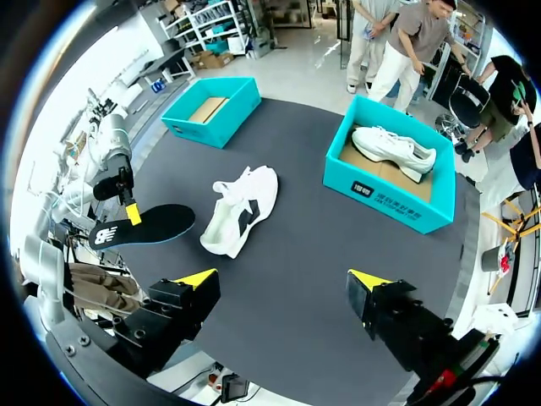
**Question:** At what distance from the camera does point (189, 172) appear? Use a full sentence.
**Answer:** The camera depth at point (189, 172) is 622 mm.

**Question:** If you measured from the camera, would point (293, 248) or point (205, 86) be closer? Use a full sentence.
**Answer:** Of point (293, 248) and point (205, 86), the shallower in depth is point (293, 248).

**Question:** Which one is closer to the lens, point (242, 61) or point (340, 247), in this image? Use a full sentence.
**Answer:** Comparing how far point (242, 61) and point (340, 247) are from the camera, the nearer is point (340, 247).

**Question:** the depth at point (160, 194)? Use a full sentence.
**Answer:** In camera coordinates, point (160, 194) has a depth of 617 mm.

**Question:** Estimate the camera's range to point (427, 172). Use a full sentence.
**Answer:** Point (427, 172) has a depth from the camera of 417 mm.

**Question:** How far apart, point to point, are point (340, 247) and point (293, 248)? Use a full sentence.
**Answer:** The distance from point (340, 247) to point (293, 248) is 126 mm.

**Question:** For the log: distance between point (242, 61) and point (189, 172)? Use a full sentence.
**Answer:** A string stretched from point (242, 61) to point (189, 172) would measure 3197 mm.

